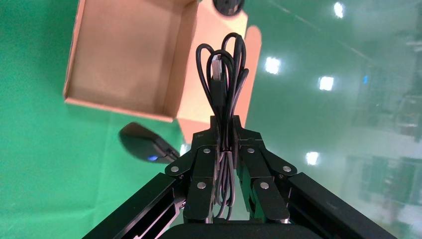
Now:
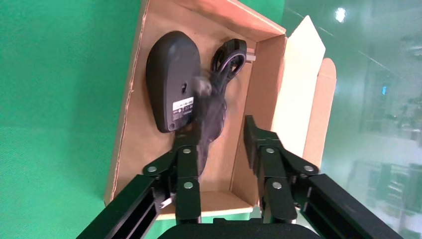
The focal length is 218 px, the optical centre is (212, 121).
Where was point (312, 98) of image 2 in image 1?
hidden
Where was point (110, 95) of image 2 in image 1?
[68, 35]
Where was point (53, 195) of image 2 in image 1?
[31, 93]
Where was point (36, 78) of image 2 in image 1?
[18, 18]
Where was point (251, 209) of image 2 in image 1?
[170, 121]
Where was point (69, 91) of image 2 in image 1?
[40, 29]
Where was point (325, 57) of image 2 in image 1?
[249, 26]
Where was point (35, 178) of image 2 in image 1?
[19, 80]
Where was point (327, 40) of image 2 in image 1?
[251, 12]
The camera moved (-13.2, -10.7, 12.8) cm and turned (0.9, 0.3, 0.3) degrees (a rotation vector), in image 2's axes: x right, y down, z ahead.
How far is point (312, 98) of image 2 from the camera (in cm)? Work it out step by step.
Match in image 1: hidden, so can't triangulate
Depth by eye ≈ 41.0 cm
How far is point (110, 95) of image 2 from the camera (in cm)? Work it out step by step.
Match in image 1: (68, 35)
Lens distortion: small
With the camera's turn undone = (68, 35) rotated by (-0.9, -0.3, -0.3) degrees = (67, 39)
Disparity in y = 39 - 95 = -56 px
Pixels from centre = 39 - 121 = -82 px
Depth = (focal length · move down - pixels from centre · move ahead) / disparity = (218 · (-10.7) - (-82) · 12.8) / (-56) = (-2332.6 - (-1049.6)) / (-56) = -1283 / (-56) = 22.9 cm
